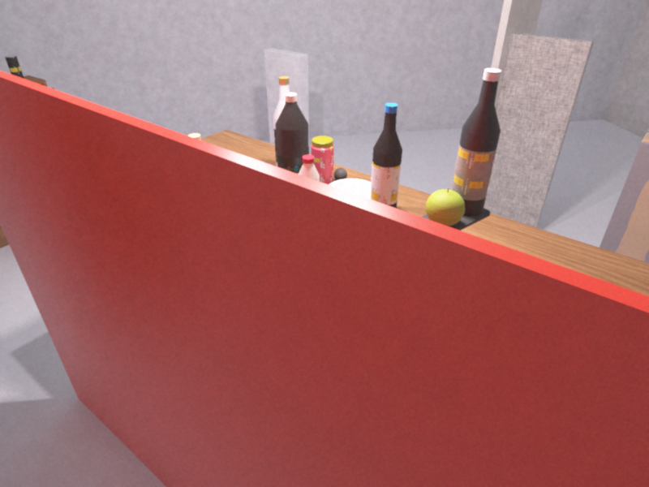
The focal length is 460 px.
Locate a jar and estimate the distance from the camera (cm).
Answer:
[324,157], 136.3 cm

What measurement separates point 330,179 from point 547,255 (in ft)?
2.104

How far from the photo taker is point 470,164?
95.2 centimetres

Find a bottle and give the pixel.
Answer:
(478, 148)

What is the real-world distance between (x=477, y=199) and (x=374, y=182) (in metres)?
0.314

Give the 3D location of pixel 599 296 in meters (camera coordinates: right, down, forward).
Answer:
(0.196, 0.038, 0.329)

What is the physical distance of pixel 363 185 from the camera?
1.406 metres

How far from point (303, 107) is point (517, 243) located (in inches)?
75.69

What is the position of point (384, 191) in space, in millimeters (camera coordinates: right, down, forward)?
(161, -137, 1224)

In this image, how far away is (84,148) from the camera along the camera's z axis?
75.2 cm

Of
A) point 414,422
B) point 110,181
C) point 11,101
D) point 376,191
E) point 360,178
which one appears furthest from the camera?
point 360,178

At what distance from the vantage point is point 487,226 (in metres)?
1.231

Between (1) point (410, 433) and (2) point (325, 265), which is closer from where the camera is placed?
(2) point (325, 265)

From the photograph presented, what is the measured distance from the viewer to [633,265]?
1085 mm

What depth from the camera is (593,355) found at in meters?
0.352

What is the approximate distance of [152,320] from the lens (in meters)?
0.899

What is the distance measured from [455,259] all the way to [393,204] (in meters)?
0.872

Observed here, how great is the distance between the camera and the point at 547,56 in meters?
2.256

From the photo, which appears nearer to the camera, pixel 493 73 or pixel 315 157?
pixel 493 73
